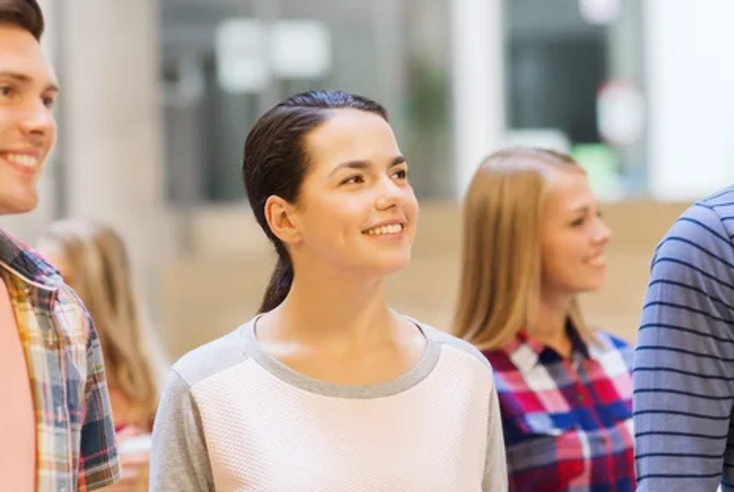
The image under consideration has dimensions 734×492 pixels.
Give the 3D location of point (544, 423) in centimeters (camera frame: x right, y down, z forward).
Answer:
(39, 39, 538)

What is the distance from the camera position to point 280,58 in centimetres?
2085

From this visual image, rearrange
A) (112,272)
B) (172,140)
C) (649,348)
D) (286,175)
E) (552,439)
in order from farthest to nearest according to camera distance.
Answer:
(172,140), (112,272), (552,439), (286,175), (649,348)

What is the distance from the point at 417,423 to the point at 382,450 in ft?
0.38

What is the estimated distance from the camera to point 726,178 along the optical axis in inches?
734

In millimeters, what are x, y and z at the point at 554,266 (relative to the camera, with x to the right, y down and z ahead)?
(450, 49, 5829)

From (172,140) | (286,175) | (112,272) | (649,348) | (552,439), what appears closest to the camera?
(649,348)

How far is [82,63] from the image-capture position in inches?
602

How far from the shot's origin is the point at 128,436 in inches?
259

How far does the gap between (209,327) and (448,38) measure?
5341 millimetres

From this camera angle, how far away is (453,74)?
2136cm

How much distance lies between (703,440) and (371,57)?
17.1 m

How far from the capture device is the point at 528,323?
574 centimetres

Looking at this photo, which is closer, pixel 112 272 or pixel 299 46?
pixel 112 272

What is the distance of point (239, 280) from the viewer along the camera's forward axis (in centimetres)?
1771

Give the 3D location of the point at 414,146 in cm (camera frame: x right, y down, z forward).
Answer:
(39, -83, 2027)

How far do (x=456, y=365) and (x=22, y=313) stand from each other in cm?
97

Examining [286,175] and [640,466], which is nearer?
[640,466]

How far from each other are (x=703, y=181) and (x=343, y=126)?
14.9 metres

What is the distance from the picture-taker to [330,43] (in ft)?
68.5

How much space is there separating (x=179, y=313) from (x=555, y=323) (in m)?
11.9

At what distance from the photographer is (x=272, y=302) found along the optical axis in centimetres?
481
